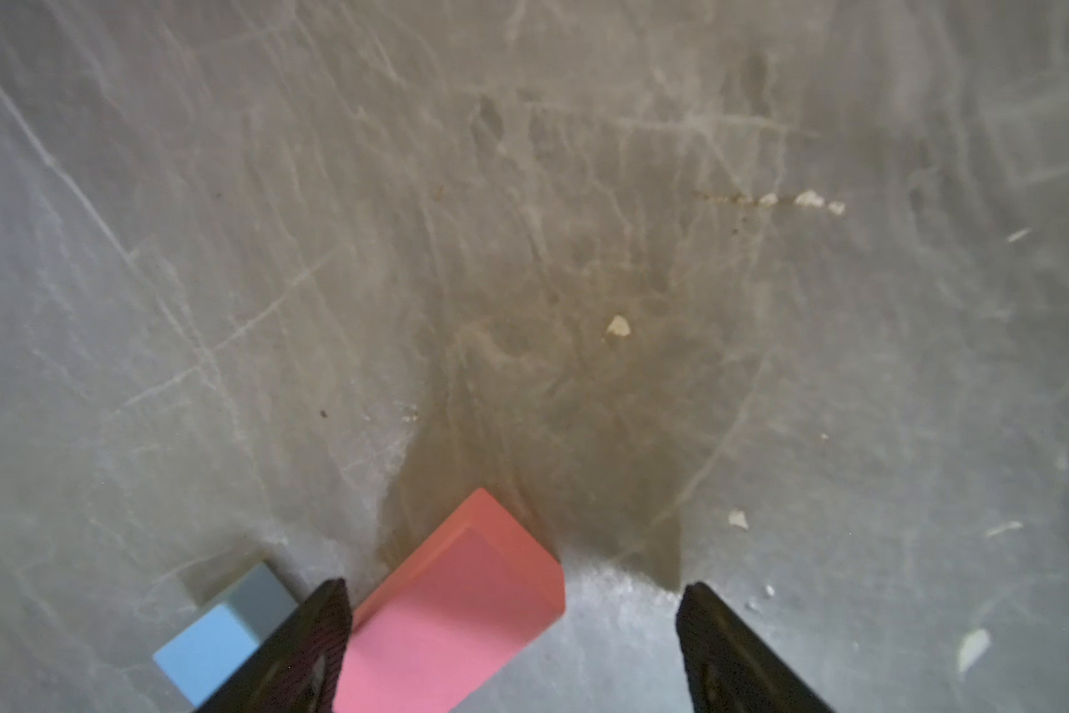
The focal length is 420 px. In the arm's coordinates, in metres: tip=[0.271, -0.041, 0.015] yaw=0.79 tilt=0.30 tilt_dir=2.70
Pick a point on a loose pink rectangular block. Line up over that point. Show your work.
Loose pink rectangular block: at (447, 630)
Going straight down, the gripper lands at: (505, 606)
Error right in the picture ≈ -0.013 m
Error up in the picture ≈ -0.004 m
Picture right, in the arm's axes = (cos(yaw), sin(yaw)) = (cos(0.79), sin(0.79)) = (0.704, 0.710)
Picture up, in the arm's axes = (-sin(yaw), cos(yaw)) = (-0.710, 0.704)
Move = error right · picture right + error up · picture up = -0.013 · (0.704, 0.710) + (-0.004) · (-0.710, 0.704) = (-0.006, -0.012) m
Target = tip + move = (0.271, -0.041) + (-0.006, -0.012) = (0.265, -0.053) m
Distance to move = √((-0.006)² + (-0.012)²) = 0.013 m
Lined up to begin with (within 0.02 m)? 0.013 < 0.02, so yes
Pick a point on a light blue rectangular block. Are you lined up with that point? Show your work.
Light blue rectangular block: at (210, 648)
Going straight down, the gripper lands at: (505, 606)
Error right in the picture ≈ -0.072 m
Error up in the picture ≈ -0.015 m
Picture right, in the arm's axes = (cos(yaw), sin(yaw)) = (cos(0.79), sin(0.79)) = (0.704, 0.710)
Picture up, in the arm's axes = (-sin(yaw), cos(yaw)) = (-0.710, 0.704)
Move = error right · picture right + error up · picture up = -0.072 · (0.704, 0.710) + (-0.015) · (-0.710, 0.704) = (-0.040, -0.062) m
Target = tip + move = (0.271, -0.041) + (-0.040, -0.062) = (0.231, -0.103) m
Distance to move = √((-0.040)² + (-0.062)²) = 0.074 m
Lined up (within 0.02 m)? 0.074 ≥ 0.02, so no
